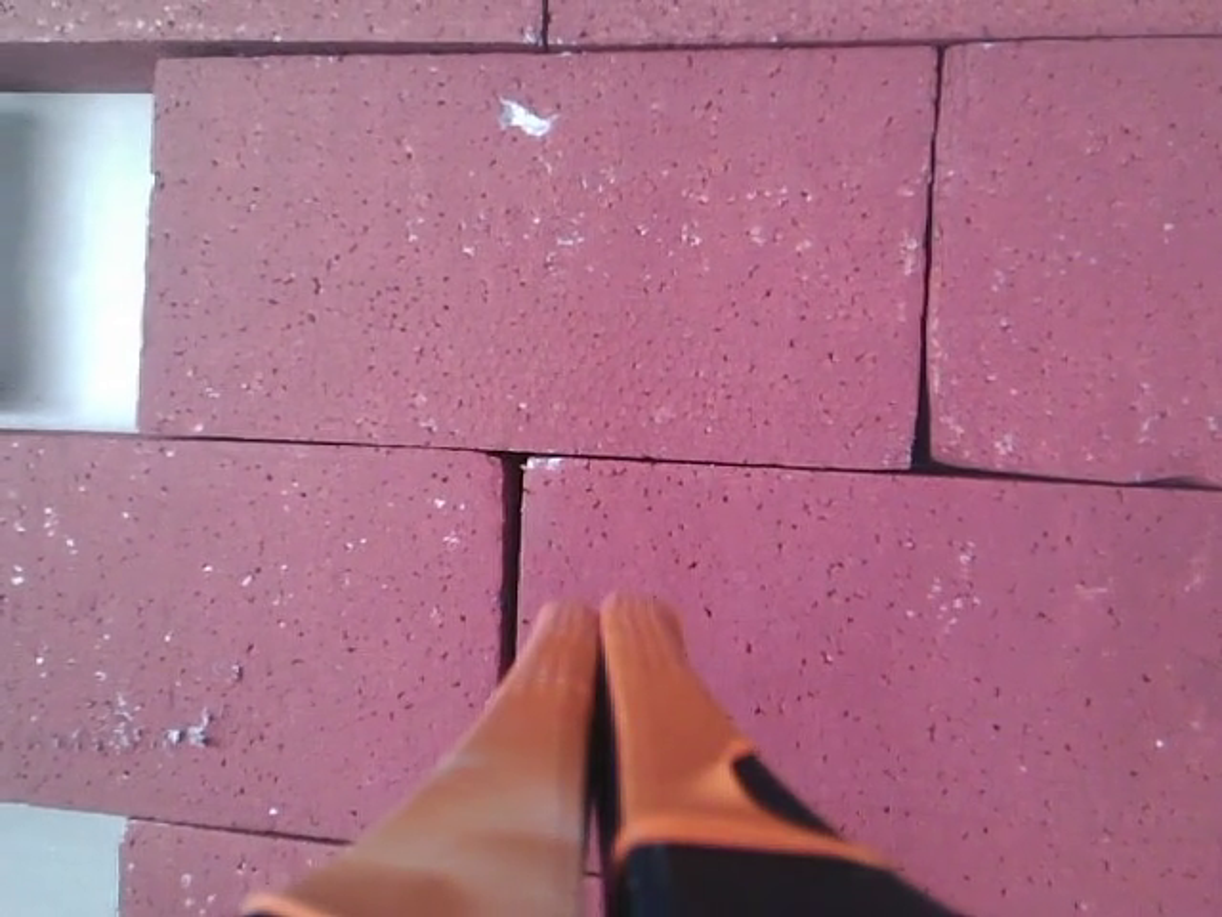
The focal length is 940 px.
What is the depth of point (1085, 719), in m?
0.254
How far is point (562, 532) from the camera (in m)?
0.278
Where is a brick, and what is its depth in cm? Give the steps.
Position in the image: (1075, 323)
Opposite edges: (1074, 44), (1074, 476)
Size in pixels = 476 − 44 = 432 px
Physical size ≈ 11.5 cm
Distance from the camera = focal length × physical size ÷ size in pixels = 940 × 11.5 ÷ 432 = 25.0 cm
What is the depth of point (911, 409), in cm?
26.2
